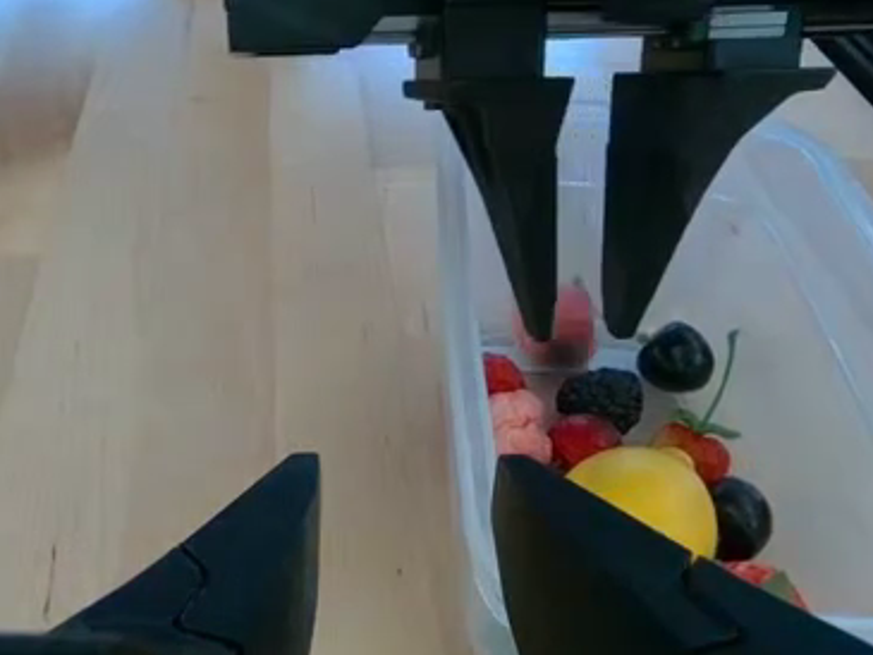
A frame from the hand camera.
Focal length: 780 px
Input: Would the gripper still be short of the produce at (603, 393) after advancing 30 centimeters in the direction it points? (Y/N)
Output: N
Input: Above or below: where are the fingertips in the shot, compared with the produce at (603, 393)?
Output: below
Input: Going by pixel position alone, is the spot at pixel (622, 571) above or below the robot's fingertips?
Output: below
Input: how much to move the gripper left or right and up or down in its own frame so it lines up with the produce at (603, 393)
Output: right: 8.7 centimeters; down: 5.0 centimeters
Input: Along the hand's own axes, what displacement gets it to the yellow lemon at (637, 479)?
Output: right: 8.2 centimeters; down: 5.8 centimeters; forward: 10.7 centimeters
